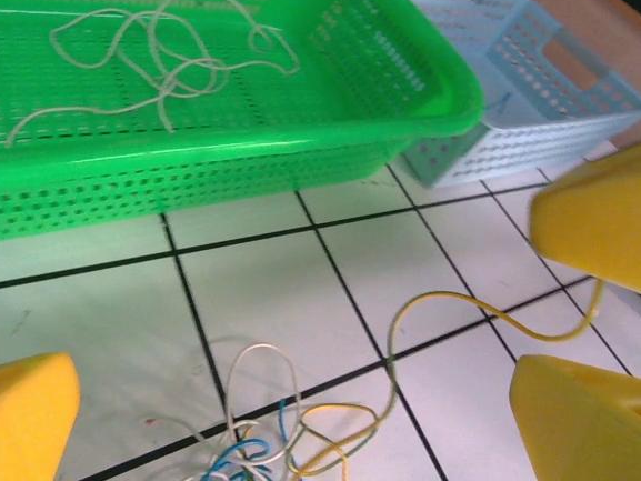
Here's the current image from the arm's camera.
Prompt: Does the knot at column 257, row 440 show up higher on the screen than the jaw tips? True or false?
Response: false

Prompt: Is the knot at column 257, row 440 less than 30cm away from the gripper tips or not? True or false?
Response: true

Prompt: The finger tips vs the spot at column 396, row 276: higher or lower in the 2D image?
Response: lower

